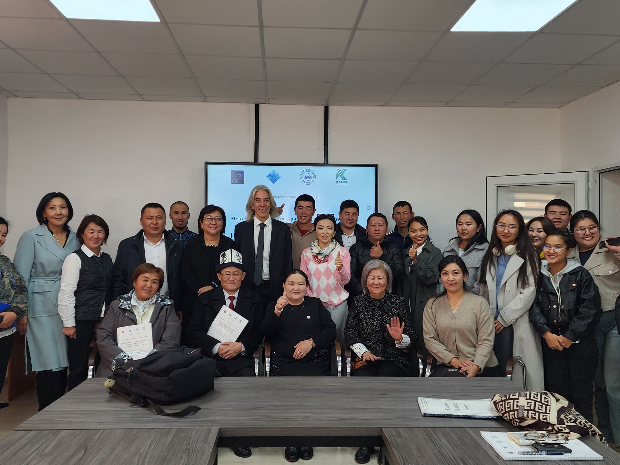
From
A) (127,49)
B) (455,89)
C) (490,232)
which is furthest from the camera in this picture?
(490,232)

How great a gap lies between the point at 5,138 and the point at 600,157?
6318 millimetres

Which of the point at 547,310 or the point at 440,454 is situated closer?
the point at 440,454

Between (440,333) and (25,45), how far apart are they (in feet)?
12.7

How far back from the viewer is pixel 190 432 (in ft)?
4.87

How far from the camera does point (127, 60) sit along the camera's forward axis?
383cm

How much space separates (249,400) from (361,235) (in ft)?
8.53

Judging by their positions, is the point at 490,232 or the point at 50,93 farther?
the point at 490,232

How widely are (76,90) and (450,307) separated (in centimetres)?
425

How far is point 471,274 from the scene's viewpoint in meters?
3.43

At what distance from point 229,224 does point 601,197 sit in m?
4.00

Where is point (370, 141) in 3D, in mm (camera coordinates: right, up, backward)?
(703, 1062, -5229)

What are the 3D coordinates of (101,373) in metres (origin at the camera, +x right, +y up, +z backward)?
(-1.32, -0.90, -2.81)

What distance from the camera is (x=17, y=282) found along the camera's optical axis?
2.92 meters

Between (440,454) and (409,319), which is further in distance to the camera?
(409,319)

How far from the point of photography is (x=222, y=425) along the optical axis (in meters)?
1.55

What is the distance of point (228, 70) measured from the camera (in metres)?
4.10

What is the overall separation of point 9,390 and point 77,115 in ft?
9.56

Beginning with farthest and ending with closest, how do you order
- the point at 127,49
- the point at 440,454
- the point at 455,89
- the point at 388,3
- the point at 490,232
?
1. the point at 490,232
2. the point at 455,89
3. the point at 127,49
4. the point at 388,3
5. the point at 440,454

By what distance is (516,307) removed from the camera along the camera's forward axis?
3.09 metres

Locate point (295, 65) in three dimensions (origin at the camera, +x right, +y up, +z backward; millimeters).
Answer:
(-131, 1487, -3985)

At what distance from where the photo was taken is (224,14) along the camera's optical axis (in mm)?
3054

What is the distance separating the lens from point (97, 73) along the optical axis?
4124mm
